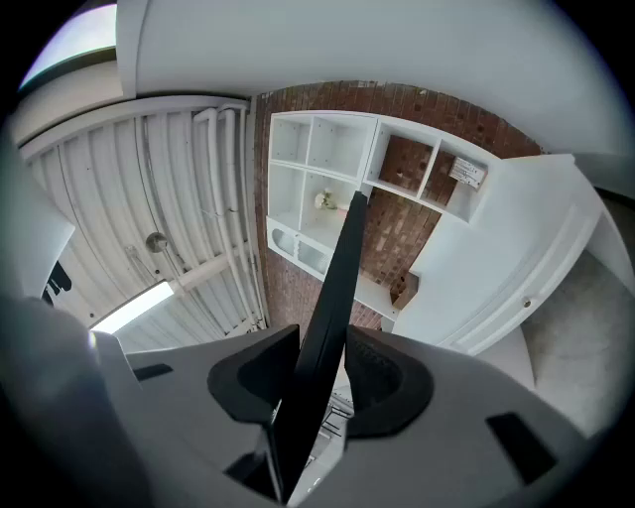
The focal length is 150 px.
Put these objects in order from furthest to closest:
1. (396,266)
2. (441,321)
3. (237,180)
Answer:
(237,180) > (396,266) > (441,321)

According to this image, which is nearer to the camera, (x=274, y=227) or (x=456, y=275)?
(x=456, y=275)

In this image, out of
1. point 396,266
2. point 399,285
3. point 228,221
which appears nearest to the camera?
point 399,285

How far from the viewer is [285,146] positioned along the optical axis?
2.934ft

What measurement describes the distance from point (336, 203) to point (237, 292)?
268.3 centimetres

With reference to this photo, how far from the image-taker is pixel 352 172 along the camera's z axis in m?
0.87

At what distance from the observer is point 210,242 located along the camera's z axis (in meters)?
1.80

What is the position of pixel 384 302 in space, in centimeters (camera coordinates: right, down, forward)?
(47.2, 35.5, 101.2)

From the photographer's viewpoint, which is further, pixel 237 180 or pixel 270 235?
pixel 237 180

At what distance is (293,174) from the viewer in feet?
3.55

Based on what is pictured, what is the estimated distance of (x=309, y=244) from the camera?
1.00m

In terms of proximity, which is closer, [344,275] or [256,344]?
[256,344]

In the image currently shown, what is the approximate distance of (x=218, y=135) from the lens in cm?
101.1

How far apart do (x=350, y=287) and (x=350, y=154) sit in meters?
0.97

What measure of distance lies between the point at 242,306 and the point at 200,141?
3072mm

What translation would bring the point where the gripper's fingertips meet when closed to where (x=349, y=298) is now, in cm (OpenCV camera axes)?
(3.0, -1.9, 0.4)

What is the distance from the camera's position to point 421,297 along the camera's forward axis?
711 millimetres

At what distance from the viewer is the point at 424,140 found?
51.8cm

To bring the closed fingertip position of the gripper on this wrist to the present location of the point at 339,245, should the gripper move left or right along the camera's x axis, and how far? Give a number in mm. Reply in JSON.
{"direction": "right", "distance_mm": 25}

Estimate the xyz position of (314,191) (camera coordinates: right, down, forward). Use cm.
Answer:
(-3.6, -40.0, 93.1)

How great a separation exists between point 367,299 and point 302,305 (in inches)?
54.11

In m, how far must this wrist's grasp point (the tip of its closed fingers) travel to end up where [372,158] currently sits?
0.71

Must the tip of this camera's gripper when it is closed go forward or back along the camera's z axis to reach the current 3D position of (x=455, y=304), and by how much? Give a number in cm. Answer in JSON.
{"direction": "forward", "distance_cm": 28.2}

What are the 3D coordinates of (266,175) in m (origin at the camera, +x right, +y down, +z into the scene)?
(-0.544, -0.802, 1.383)

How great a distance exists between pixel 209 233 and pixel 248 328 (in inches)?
113.64

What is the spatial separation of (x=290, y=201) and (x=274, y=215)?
18.9 cm

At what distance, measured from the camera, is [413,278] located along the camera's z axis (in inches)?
34.89
